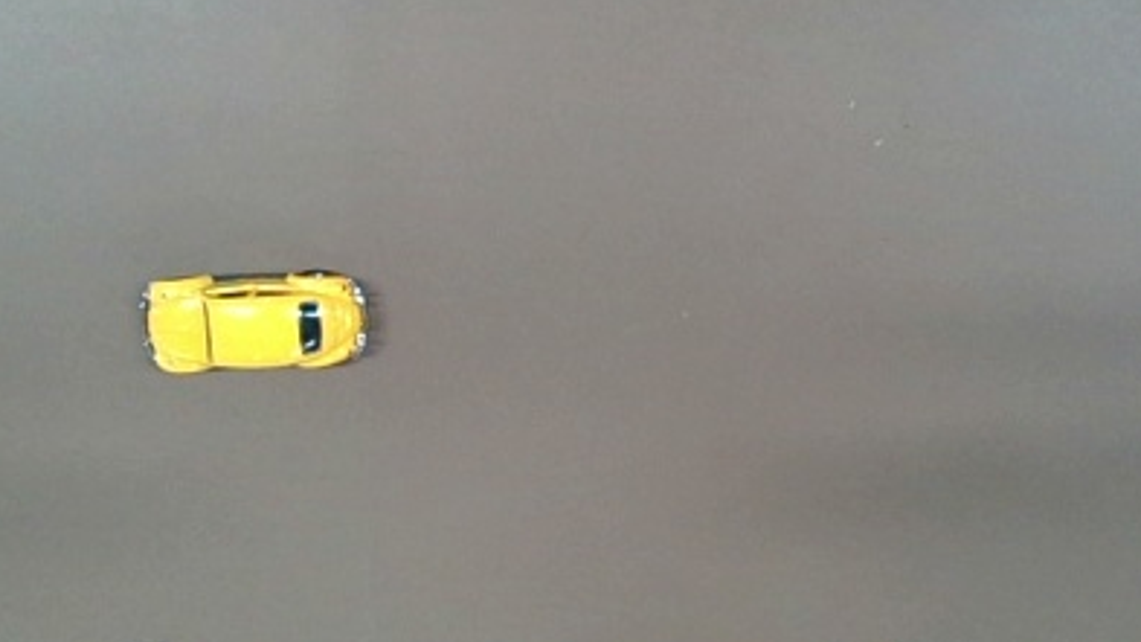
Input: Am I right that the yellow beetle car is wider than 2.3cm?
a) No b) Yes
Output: b
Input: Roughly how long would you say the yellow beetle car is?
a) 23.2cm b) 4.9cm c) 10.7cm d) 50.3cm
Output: c
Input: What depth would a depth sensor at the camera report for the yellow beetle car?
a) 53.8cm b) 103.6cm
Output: a
